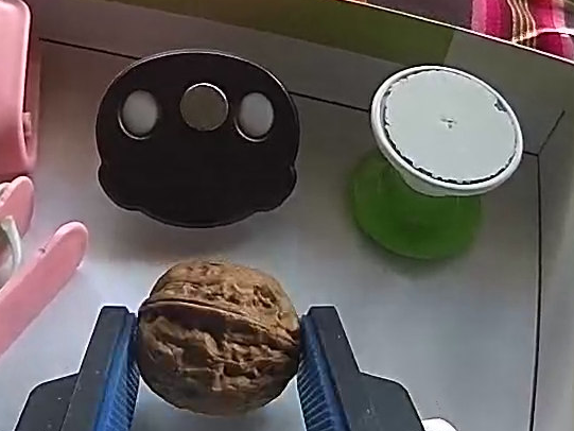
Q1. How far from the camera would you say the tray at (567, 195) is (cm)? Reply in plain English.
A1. 14.1 cm from the camera.

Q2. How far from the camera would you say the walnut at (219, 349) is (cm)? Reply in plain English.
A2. 10.8 cm from the camera.

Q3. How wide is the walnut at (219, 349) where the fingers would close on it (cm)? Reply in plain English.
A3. I'd say 2.9 cm.

